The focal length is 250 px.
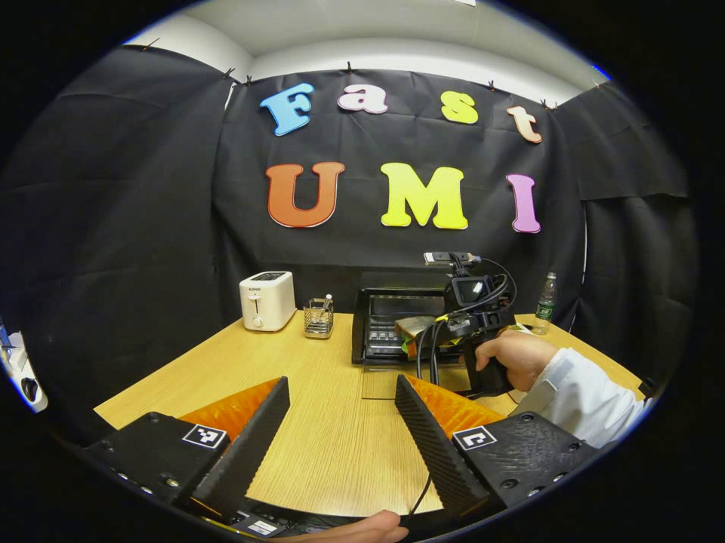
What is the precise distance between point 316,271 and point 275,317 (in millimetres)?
319

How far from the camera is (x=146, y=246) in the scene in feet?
1.81

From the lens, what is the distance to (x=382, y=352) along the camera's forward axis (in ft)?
1.65

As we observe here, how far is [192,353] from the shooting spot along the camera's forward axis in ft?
1.50

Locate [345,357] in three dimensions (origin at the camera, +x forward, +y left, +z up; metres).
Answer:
(0.533, 0.038, -0.231)

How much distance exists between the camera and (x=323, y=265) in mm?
915

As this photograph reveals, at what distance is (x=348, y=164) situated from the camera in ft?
2.92

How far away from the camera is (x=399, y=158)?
2.913 ft

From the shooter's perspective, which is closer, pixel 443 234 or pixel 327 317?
pixel 327 317

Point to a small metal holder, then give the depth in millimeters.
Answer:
(319, 317), 658 millimeters

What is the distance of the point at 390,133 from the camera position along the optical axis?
874mm

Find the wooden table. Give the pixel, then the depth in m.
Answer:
(322, 444), 0.250 m

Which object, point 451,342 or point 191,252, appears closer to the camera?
point 451,342

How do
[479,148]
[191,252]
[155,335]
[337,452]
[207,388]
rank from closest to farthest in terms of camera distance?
[337,452] → [207,388] → [155,335] → [191,252] → [479,148]

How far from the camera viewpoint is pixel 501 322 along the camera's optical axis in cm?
28.6

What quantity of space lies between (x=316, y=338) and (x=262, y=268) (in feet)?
1.49

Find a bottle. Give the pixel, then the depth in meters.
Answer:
(547, 302), 0.581 meters

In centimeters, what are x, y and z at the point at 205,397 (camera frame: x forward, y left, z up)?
(30.7, 27.9, -25.9)

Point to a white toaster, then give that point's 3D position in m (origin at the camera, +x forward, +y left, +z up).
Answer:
(266,300), at (0.627, 0.264, -0.091)

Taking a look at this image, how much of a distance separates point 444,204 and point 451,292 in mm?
690

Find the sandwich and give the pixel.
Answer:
[414,326]

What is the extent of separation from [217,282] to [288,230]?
40.3 cm
